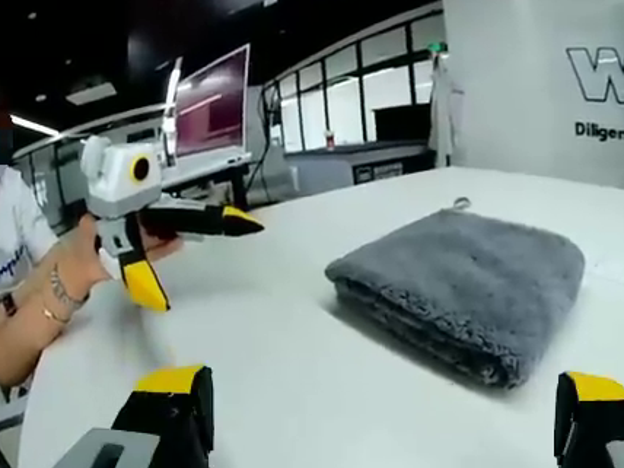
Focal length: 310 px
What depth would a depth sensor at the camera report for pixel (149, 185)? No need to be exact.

It's about 0.28 m away.

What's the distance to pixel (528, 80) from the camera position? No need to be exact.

It's about 1.77 m away.

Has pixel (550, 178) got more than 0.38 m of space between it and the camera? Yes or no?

yes

